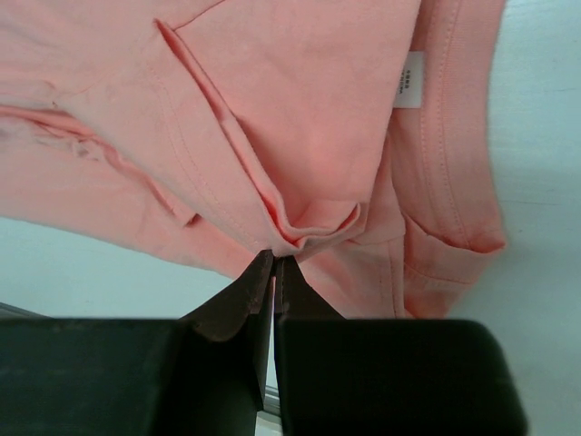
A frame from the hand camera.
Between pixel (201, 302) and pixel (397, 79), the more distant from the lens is pixel (201, 302).
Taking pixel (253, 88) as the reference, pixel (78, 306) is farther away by 16.7 centimetres.
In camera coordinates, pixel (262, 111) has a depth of 18.4 centimetres.
